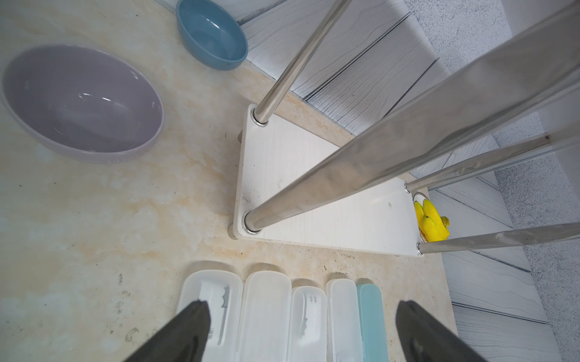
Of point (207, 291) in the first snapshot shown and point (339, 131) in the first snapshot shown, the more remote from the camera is point (339, 131) in the first snapshot shown.
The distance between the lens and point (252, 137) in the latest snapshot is 301mm.
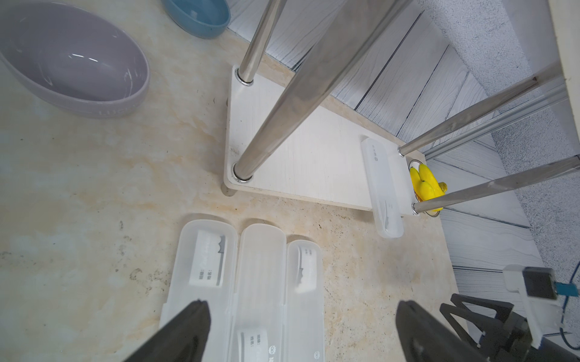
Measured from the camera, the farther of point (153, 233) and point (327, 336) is point (327, 336).
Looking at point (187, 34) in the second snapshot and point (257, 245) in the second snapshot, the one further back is point (187, 34) in the second snapshot.
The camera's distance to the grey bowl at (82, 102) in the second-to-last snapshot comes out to 224mm.
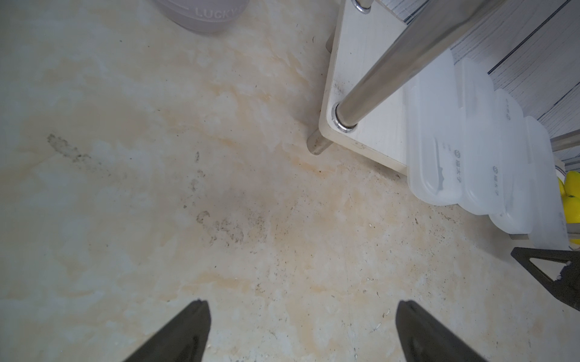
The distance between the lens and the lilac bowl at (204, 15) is 181mm.
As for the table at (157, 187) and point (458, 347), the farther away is the table at (157, 187).
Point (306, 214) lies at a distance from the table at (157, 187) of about 146mm.
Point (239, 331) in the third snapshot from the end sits 275mm from the camera.
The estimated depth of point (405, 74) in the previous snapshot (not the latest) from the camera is 577mm.
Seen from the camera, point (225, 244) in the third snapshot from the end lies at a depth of 296mm.
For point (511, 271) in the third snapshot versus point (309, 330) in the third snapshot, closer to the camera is point (309, 330) in the third snapshot.
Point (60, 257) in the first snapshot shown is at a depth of 198mm.
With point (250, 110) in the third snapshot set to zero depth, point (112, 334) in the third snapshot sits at -80mm.
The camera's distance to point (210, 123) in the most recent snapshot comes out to 210mm.
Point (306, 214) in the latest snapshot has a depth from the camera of 229mm.
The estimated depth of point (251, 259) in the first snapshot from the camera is 315mm.
